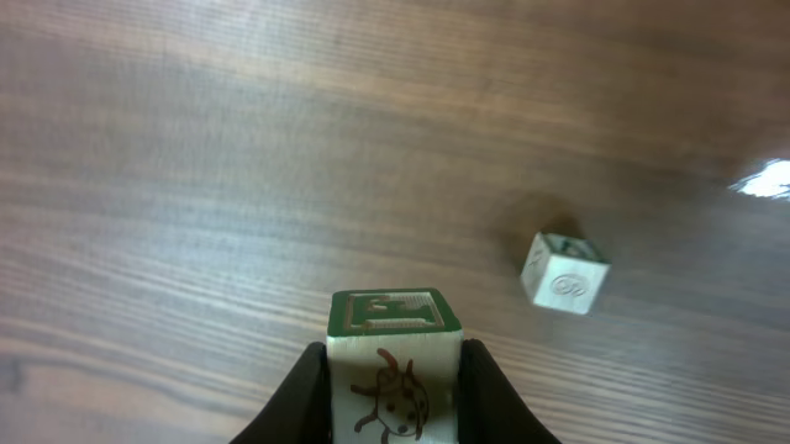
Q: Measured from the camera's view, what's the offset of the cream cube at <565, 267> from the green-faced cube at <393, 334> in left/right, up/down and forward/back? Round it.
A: 8 cm to the right, 0 cm up, 11 cm forward
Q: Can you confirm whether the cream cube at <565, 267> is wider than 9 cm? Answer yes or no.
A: No
